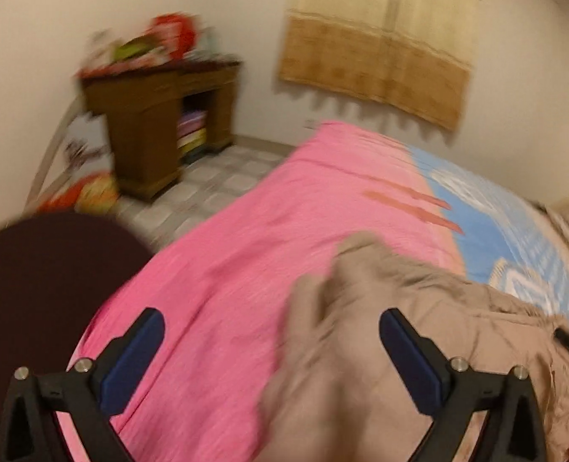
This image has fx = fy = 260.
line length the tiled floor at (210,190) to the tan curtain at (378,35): 1739 mm
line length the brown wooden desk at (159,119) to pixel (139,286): 1291 mm
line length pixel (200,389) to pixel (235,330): 70 mm
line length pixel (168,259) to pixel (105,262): 94 mm
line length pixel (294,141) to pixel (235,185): 816 mm
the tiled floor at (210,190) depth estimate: 1612 mm
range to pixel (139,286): 242 mm
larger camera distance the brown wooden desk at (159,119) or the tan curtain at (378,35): the tan curtain
